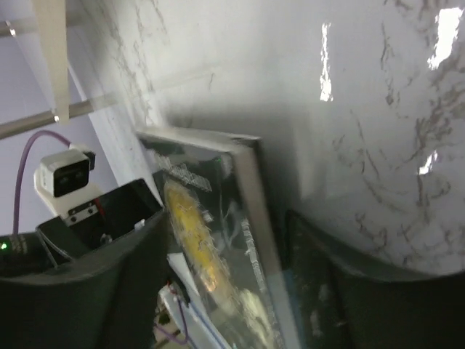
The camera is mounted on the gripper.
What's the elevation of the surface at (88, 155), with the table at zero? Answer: about 2.3 inches
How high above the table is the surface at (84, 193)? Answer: about 3.1 inches
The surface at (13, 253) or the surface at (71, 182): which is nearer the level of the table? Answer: the surface at (71, 182)
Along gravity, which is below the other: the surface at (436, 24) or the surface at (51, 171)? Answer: the surface at (436, 24)
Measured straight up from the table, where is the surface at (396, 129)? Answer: about 0.0 inches
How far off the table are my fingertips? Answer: about 1.0 inches
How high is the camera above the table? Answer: about 3.2 inches
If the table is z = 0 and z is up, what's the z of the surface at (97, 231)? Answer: about 3.4 inches
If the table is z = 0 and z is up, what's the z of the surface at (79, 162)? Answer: about 2.8 inches
